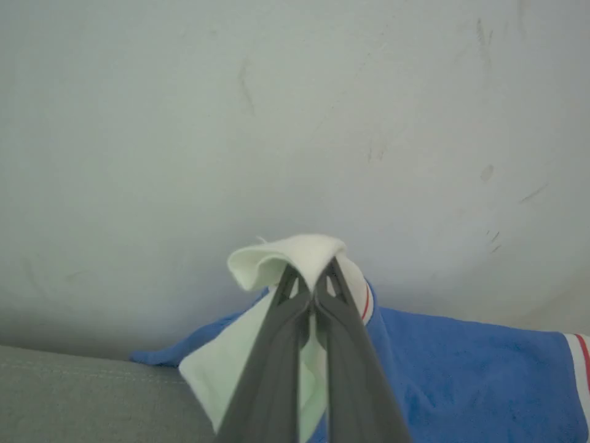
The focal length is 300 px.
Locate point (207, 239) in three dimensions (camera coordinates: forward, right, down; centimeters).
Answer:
(29.1, -8.1, 1.6)

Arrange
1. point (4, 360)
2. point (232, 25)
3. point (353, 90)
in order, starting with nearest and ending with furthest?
1. point (232, 25)
2. point (353, 90)
3. point (4, 360)

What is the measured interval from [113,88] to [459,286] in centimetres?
37.5

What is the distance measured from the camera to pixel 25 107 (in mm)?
211

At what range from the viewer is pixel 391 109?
203 millimetres

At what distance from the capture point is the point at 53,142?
0.23 meters

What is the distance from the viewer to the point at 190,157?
232mm

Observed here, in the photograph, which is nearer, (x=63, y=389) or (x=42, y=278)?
(x=63, y=389)

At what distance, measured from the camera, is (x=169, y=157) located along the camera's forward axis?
23.4 centimetres

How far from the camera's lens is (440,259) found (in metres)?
0.31

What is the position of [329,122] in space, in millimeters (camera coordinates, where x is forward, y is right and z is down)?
(210, 24, -70)

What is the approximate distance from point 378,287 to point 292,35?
264mm

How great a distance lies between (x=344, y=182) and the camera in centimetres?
24.4

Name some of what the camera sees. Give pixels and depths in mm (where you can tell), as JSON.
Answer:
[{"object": "pale wall", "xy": [325, 123], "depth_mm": 211}, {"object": "garment", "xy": [466, 363]}]

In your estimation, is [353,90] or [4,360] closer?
[353,90]

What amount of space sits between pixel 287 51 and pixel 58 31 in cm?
13.4

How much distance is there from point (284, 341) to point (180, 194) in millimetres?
213

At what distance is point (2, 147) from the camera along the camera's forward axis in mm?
231
